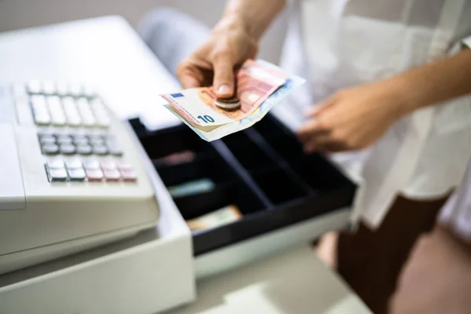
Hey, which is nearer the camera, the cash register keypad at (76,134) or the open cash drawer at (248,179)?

The cash register keypad.

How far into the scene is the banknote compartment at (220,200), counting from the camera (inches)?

32.3 inches.

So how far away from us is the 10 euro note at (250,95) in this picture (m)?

0.645 metres.

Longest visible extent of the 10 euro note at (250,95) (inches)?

4.6 inches.

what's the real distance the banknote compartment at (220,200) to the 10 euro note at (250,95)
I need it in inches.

8.3 inches.

